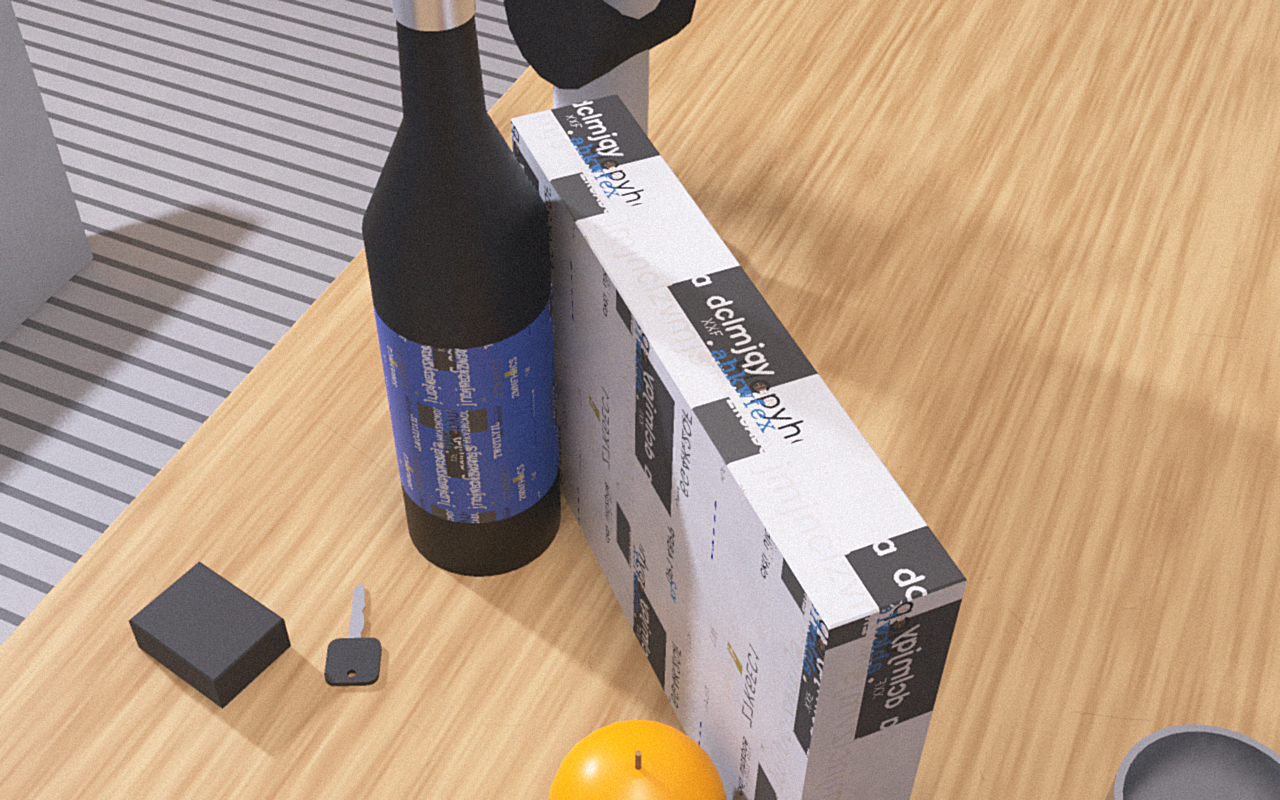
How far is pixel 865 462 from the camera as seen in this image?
0.516 metres

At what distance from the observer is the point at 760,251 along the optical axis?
2.949ft

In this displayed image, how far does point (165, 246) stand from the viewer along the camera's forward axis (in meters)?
2.205

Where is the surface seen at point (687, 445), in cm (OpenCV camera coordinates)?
(1.7, 1.6, 55.0)

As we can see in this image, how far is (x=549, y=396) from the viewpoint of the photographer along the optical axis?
67.6 cm

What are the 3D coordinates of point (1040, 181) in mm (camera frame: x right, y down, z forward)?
(250, -136, 949)

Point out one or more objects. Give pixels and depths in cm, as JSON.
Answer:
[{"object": "block", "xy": [210, 634], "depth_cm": 67.6}, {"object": "box", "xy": [730, 486], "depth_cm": 51.8}]

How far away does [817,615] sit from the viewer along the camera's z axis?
474 mm

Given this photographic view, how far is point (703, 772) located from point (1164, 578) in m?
0.273

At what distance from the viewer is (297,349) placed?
83.7cm

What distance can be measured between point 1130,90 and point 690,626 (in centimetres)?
59.1

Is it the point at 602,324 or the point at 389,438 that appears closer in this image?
the point at 602,324

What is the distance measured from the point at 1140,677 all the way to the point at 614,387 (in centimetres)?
28.0

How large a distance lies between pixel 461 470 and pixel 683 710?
0.143 metres

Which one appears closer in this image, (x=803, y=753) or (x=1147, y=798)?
(x=803, y=753)

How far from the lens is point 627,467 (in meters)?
0.635

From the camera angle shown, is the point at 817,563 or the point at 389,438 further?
the point at 389,438

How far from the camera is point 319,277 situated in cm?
216.1
